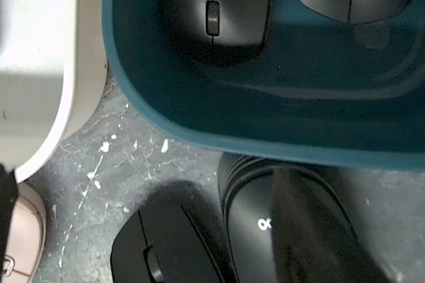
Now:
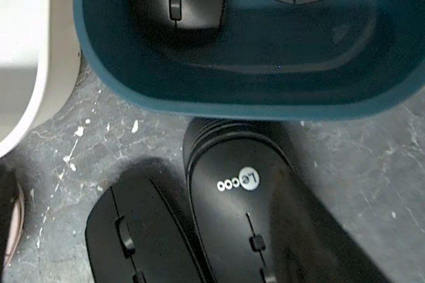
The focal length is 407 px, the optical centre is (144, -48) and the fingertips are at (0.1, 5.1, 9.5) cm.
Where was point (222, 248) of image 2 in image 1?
out of view
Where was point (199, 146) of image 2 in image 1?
[237, 178]
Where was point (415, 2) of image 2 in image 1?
out of view
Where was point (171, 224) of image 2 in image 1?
[205, 258]
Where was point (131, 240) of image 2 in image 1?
[160, 272]
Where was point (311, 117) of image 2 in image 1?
[369, 164]
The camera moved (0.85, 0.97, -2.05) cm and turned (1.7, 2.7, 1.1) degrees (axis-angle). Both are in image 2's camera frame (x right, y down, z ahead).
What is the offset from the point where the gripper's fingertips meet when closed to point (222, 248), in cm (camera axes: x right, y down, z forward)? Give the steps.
Match in image 1: out of view, so can't triangulate
Depth ≈ 19.8 cm
Right of the camera ≈ 3.8 cm
Down from the camera ≈ 13.5 cm
From the fingertips = (right, down, depth) − fingertips = (3.8, 13.5, 19.8) − (0.1, 5.1, 9.5) = (3.7, 8.4, 10.3) cm
Between the fingers? no
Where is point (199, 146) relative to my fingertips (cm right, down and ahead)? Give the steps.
Match in image 1: (237, 178)
Lens distortion: small
With the camera's turn undone = (237, 178) rotated by (-1.7, -2.7, -1.1) degrees = (223, 190)
Parallax in y = 190 − 146 = 44 px
Pixels from centre = 190 − (-48) = 238 px
Depth = (focal length × move down − pixels from centre × move ahead) ÷ parallax = (407 × 0.97 − 238 × (-2.05)) ÷ 44 = (394.79 − (-487.9)) ÷ 44 = 882.69 ÷ 44 = 20.1 cm
Right of the camera ≈ 2.7 cm
Down from the camera ≈ 8.9 cm
From the fingertips = (right, down, depth) − fingertips = (2.7, 8.9, 20.1) − (0.1, 5.1, 9.5) = (2.6, 3.8, 10.6) cm
Between the fingers? no
